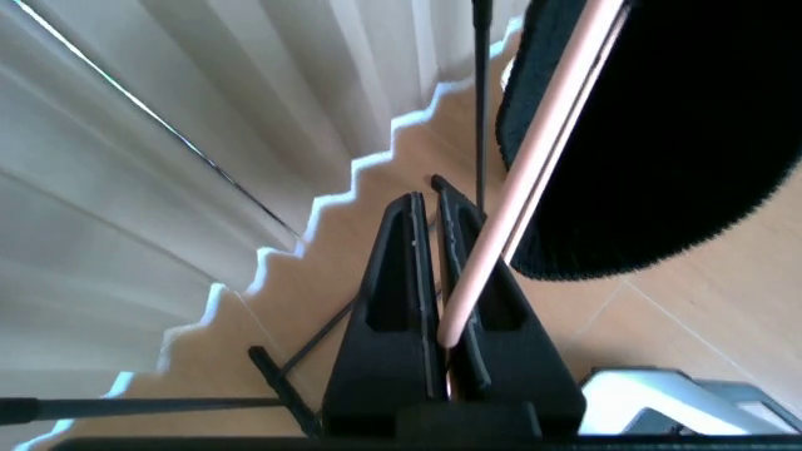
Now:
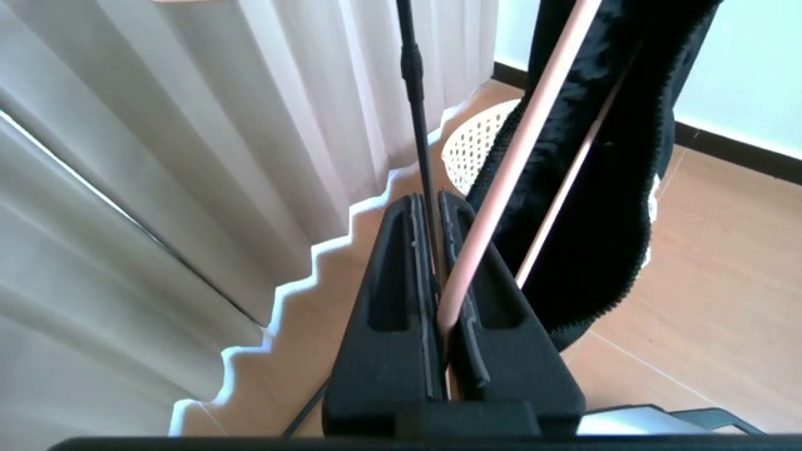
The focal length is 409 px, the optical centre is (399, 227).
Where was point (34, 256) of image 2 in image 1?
[76, 155]
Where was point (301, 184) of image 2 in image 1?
[343, 96]
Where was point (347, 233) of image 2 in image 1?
[388, 148]
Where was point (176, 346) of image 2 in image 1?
[215, 247]
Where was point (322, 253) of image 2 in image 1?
[362, 168]
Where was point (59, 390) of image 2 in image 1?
[112, 277]
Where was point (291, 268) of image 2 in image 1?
[329, 182]
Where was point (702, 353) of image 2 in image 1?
[747, 323]
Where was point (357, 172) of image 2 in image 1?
[403, 87]
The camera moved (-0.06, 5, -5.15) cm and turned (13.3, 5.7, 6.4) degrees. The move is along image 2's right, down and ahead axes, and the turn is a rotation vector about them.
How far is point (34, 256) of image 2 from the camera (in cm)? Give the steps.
In image 1: (76, 155)
Lens distortion: small
With the camera's turn undone = (76, 155) rotated by (-13.3, -5.7, -6.4) degrees = (4, 290)
Parallax in y = 290 - 256 = 34 px
Pixels from centre = 290 - 227 = 63 px
Depth = (focal length × move down - pixels from centre × move ahead) / parallax = (409 × 5 - 63 × (-5.15)) / 34 = (2045 - (-324.45)) / 34 = 2369.45 / 34 = 69.7 cm
